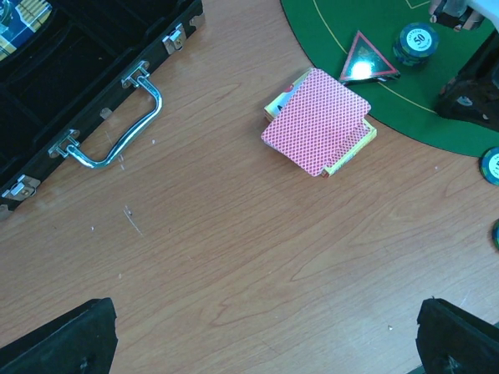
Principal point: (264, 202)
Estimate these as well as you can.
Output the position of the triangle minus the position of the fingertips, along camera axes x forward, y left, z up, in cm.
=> (24.0, -10.5, 17.6)
